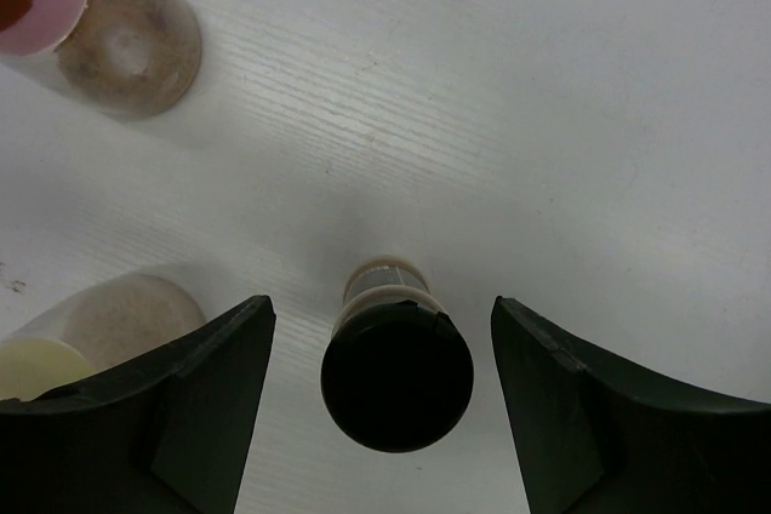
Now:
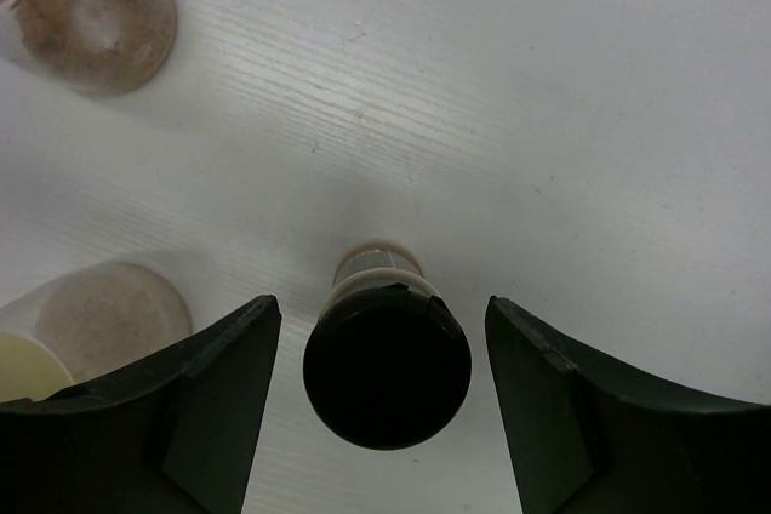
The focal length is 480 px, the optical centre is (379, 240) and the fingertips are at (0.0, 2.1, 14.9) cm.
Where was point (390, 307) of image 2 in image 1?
[399, 322]
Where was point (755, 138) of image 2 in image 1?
[748, 164]
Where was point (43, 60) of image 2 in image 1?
[77, 85]
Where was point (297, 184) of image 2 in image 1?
[311, 203]
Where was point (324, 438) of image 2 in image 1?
[332, 445]
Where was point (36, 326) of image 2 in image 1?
[65, 333]
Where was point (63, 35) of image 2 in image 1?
[96, 62]
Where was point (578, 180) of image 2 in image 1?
[576, 201]
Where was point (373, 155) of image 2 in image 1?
[383, 176]
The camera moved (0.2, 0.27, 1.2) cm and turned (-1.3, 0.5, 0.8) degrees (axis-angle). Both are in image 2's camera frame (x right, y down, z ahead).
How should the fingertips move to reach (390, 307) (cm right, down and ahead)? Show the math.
Same point in image 1: (399, 322)
Lens distortion: small
Corrected for the turn = (399, 322) rotated by (1.3, -0.5, -0.8) degrees = (396, 311)
Parallax in x = 396 - 390 = 6 px, too small to triangulate
Depth by eye ≈ 11.1 cm
Right of the camera = (x - centre x) × depth / focal length = (390 - 379) × 11.1 / 480 = 0.3 cm
Down from the camera = (y - centre y) × depth / focal length = (307 - 240) × 11.1 / 480 = 1.5 cm
Offset = (right, down, depth) - fingertips = (0.3, 1.5, 11.1) - (0.0, 2.1, 14.9) = (0.3, -0.6, -3.8) cm
Would the fingertips close on that exact spot? no
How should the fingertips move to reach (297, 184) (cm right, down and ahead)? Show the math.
Same point in image 1: (311, 203)
Lens distortion: small
Corrected for the turn = (311, 203) rotated by (1.3, -0.5, -0.8) degrees = (306, 193)
Parallax in x = 306 - 297 = 9 px, too small to triangulate
Depth by eye ≈ 20.8 cm
Right of the camera = (x - centre x) × depth / focal length = (297 - 379) × 20.8 / 480 = -3.6 cm
Down from the camera = (y - centre y) × depth / focal length = (184 - 240) × 20.8 / 480 = -2.4 cm
Offset = (right, down, depth) - fingertips = (-3.6, -2.4, 20.8) - (0.0, 2.1, 14.9) = (-3.6, -4.5, 5.9) cm
Would the fingertips close on that exact spot? no
